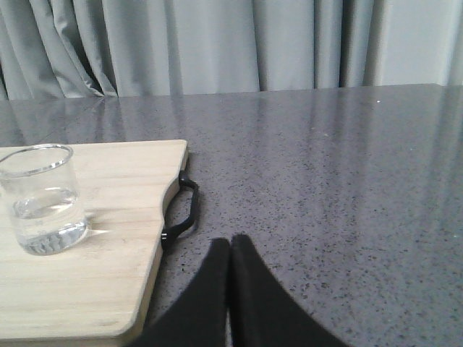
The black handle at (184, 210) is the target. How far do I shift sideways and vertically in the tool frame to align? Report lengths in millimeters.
42 mm to the left and 77 mm down
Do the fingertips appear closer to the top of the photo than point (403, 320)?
yes
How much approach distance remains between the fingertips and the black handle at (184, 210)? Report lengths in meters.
0.18 m
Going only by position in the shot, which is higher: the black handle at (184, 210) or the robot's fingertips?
the black handle at (184, 210)
